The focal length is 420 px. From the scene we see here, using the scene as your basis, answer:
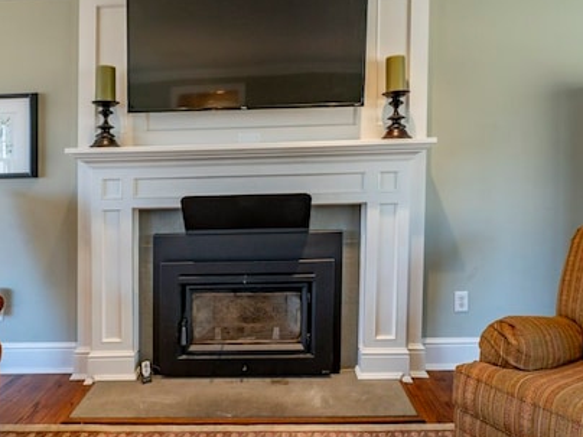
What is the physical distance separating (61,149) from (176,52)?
2.97 feet

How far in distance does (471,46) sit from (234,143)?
1475 mm

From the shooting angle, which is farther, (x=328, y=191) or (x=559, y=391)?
(x=328, y=191)

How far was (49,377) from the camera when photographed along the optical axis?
2427 millimetres

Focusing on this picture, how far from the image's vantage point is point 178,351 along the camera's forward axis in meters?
2.38

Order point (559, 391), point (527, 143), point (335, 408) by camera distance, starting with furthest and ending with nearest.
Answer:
point (527, 143)
point (335, 408)
point (559, 391)

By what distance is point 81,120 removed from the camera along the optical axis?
231 centimetres

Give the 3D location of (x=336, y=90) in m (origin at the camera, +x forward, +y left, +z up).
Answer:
(2.28, -0.24, 0.70)

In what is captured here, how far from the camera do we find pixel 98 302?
233 cm

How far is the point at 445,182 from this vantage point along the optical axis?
2.52 m

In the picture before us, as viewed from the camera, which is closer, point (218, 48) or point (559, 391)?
point (559, 391)

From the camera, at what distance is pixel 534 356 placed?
149cm

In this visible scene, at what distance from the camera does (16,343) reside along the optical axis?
2475mm

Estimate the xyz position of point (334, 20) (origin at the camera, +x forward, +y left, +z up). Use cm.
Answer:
(224, -22, 107)

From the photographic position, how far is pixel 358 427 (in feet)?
6.55

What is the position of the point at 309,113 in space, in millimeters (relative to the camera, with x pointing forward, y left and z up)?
(2357, -95, 597)

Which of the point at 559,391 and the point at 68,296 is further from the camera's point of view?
the point at 68,296

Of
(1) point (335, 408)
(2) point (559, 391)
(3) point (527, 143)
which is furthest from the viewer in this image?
(3) point (527, 143)

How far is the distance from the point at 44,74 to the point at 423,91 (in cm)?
221

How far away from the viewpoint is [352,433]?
1.95 metres

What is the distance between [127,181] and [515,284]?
2.33 meters

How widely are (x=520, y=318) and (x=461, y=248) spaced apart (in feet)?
3.11

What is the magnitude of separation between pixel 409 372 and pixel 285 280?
2.87 feet
